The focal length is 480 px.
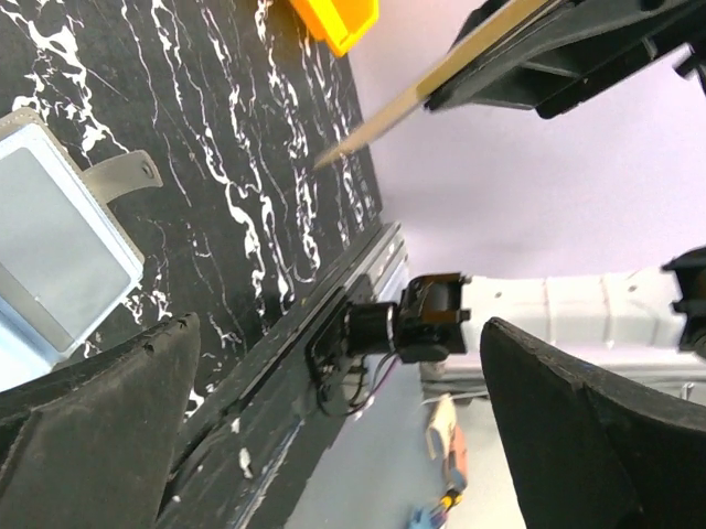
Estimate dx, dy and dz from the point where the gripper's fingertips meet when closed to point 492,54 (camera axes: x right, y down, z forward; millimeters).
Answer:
(53, -92, 16)

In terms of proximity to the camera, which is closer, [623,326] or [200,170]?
[200,170]

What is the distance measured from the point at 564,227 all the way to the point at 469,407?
59.4 cm

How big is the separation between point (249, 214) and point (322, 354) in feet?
0.57

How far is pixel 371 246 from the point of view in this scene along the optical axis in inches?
27.59

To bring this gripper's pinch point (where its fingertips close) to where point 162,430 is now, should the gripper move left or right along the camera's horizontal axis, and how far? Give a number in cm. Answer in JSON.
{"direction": "left", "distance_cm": 4.4}

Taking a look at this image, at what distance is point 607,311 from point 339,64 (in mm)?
461

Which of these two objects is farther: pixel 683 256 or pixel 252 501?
pixel 683 256

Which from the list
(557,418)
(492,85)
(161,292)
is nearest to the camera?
(557,418)

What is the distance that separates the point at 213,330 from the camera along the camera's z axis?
1.170 feet

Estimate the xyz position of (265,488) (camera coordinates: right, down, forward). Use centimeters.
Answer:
(-7.3, 18.6, 39.1)

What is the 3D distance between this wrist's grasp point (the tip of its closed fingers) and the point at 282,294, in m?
0.31

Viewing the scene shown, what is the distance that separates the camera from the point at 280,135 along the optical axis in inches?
19.04

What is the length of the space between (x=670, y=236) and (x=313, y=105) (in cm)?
53.6

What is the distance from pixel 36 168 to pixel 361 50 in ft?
1.89

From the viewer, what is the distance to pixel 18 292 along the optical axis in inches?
8.32

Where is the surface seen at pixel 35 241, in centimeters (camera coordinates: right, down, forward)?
(-14.7, -1.1, 21.7)

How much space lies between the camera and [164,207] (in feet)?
1.06

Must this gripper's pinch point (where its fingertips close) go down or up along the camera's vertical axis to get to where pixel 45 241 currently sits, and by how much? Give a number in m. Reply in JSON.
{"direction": "up", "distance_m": 0.030}

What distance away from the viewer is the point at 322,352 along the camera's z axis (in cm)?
50.3

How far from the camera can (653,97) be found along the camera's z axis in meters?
0.62

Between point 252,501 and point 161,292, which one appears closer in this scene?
point 161,292

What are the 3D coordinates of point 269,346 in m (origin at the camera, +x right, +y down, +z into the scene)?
(-0.075, 0.074, 0.429)

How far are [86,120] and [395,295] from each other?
56.0 cm

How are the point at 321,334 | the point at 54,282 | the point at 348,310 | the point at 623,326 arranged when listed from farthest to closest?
the point at 348,310
the point at 321,334
the point at 623,326
the point at 54,282

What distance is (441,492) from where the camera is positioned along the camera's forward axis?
3.001 feet

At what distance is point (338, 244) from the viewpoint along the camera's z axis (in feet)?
1.93
